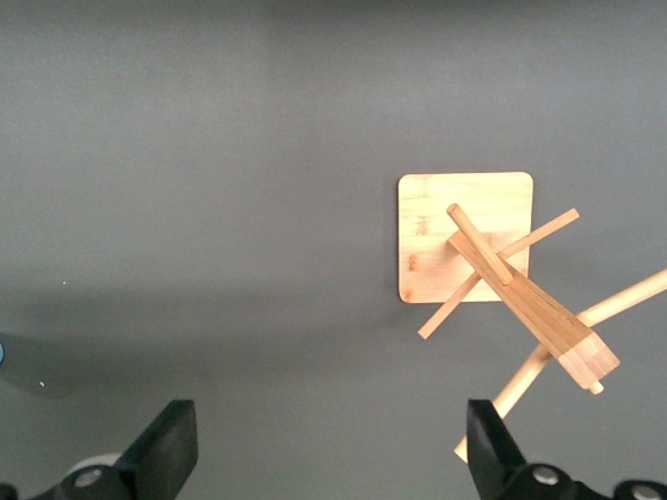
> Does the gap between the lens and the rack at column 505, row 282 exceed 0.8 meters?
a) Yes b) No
b) No
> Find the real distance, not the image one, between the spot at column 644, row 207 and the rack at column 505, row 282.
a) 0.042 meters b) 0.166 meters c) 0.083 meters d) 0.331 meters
d) 0.331 meters
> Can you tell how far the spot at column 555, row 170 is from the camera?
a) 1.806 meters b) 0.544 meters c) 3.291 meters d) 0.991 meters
b) 0.544 meters
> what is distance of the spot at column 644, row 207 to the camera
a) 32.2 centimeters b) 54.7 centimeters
b) 54.7 centimeters
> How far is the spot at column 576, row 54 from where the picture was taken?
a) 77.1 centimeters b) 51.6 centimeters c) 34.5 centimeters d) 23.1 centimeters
b) 51.6 centimeters
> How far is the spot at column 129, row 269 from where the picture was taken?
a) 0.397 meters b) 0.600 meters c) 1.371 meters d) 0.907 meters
b) 0.600 meters
